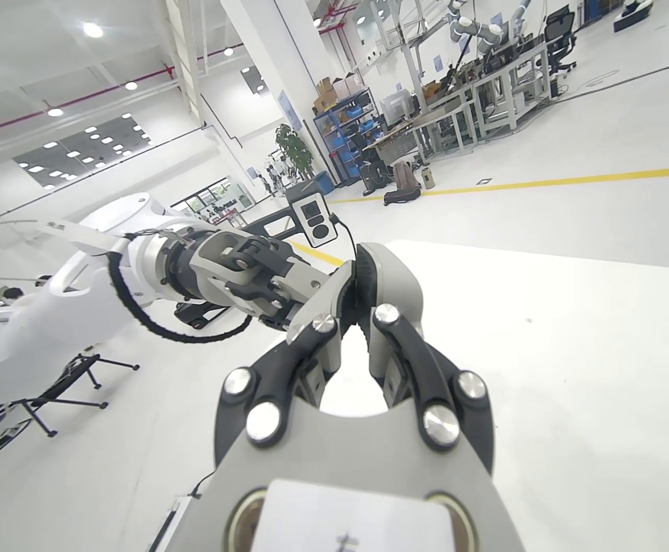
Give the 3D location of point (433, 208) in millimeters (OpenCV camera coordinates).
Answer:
(846, -532, 2511)

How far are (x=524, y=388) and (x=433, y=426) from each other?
1.217ft

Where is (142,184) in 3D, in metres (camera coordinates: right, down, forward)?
(-5.263, -1.831, 5.775)

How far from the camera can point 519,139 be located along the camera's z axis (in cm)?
288.0

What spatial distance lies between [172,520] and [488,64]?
192.09 inches

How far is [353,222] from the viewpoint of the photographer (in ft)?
10.892

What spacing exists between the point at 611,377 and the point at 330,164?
17.177 feet

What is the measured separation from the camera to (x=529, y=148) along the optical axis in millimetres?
2568

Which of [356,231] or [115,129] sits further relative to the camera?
[115,129]

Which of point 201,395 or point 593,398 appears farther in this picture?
point 201,395

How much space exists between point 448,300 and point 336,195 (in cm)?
473.2

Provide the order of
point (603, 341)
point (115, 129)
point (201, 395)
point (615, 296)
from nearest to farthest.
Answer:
point (603, 341), point (615, 296), point (201, 395), point (115, 129)

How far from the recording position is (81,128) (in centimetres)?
522.4

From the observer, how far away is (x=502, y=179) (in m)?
2.320

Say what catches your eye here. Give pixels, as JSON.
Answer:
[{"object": "thin black plastic zip tie", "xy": [349, 233]}]

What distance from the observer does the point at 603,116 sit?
2342 millimetres

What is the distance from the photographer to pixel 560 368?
0.324 meters

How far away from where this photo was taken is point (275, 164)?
6.375 m
